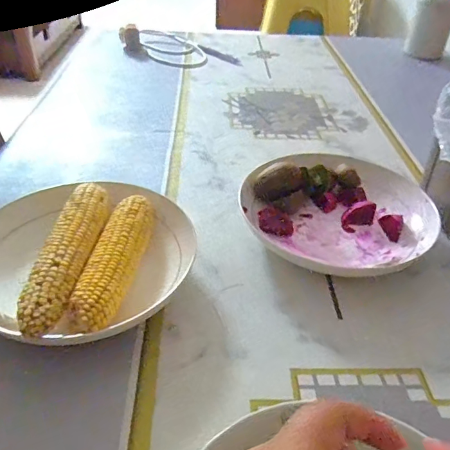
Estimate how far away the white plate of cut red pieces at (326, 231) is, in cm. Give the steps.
Edges: (239, 191), (436, 240)
True span ≈ 23.3 cm
Span in pixels = √((436 − 239)² + (240 − 191)²) = 203 px
Focal length ≈ 450 px
Distance from the camera = focal length × true span ÷ span in pixels = 450 × 23.3 ÷ 203 = 51.7 cm
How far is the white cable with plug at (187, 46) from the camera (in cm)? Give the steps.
Edges: (118, 30), (240, 65)
True span ≈ 27.8 cm
Span in pixels = √((240 − 118)² + (65 − 30)²) = 127 px
Distance from the camera = focal length × true span ÷ span in pixels = 450 × 27.8 ÷ 127 = 98.5 cm
